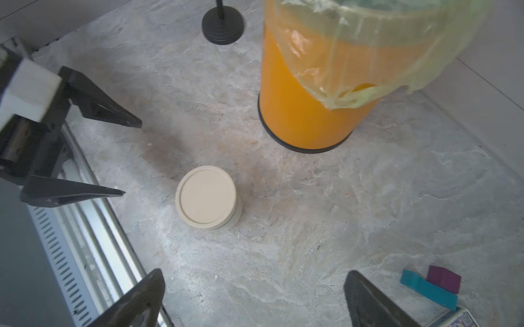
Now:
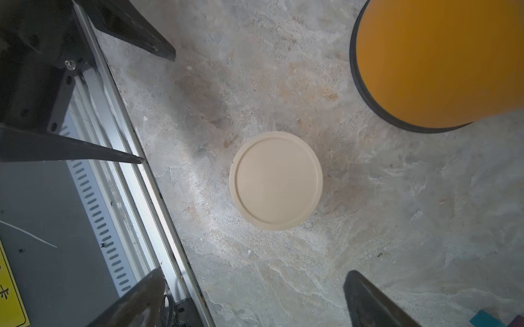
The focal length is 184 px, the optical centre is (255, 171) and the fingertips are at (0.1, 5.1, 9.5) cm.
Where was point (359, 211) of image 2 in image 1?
[293, 217]
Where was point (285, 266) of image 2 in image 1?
[248, 280]
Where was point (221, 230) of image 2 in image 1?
[189, 264]
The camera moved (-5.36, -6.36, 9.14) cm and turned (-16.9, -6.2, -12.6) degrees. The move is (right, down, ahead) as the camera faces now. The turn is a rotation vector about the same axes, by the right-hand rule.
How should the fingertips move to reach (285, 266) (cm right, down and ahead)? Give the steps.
Match in image 1: (248, 280)
Lens distortion: small
With the camera's turn undone = (248, 280) rotated by (16.9, 6.2, 12.6) degrees = (252, 215)
Shift in y = 215 − 266 = -51 px
Pixels from centre = 215 − 171 = 44 px
Depth = (focal length × move down − pixels from centre × move ahead) ÷ shift = (184 × (-6.36) − 44 × 9.14) ÷ (-51) = (-1170.24 − 402.16) ÷ (-51) = -1572.4 ÷ (-51) = 30.8 cm
Right of the camera ≈ 5.1 cm
Down from the camera ≈ 14.7 cm
From the fingertips = (right, down, depth) − fingertips = (5.1, 14.7, 30.8) − (0.1, 5.1, 9.5) = (5.0, 9.6, 21.3) cm
Between the fingers? no
